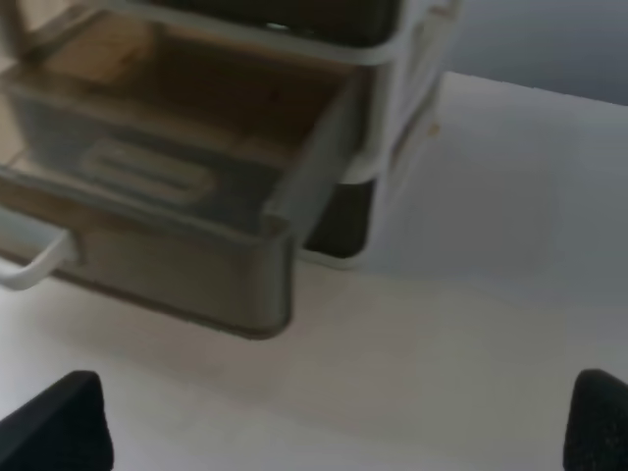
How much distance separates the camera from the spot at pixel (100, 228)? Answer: 0.314 m.
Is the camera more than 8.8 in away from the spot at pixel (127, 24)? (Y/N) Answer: Y.
